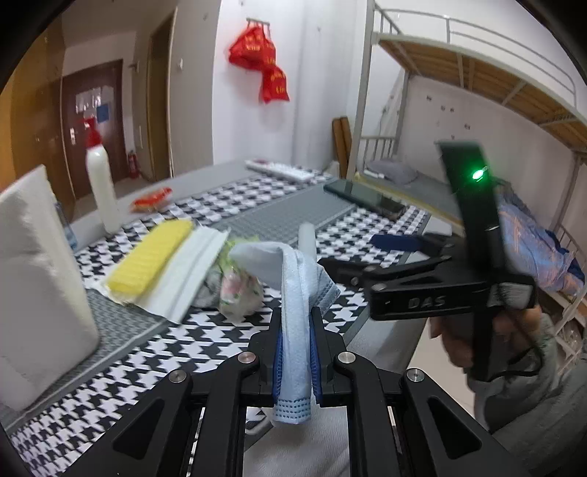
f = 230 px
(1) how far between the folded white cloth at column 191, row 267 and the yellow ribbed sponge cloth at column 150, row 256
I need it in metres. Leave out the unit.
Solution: 0.049
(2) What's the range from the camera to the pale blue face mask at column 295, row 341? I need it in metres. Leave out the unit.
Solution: 0.095
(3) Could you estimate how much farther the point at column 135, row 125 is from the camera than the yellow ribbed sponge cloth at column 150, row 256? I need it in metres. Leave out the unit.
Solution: 2.066
